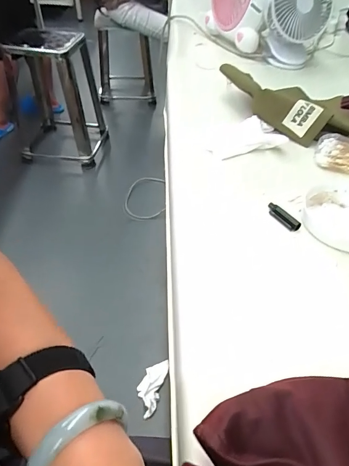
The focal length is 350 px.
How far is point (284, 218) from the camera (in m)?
0.429
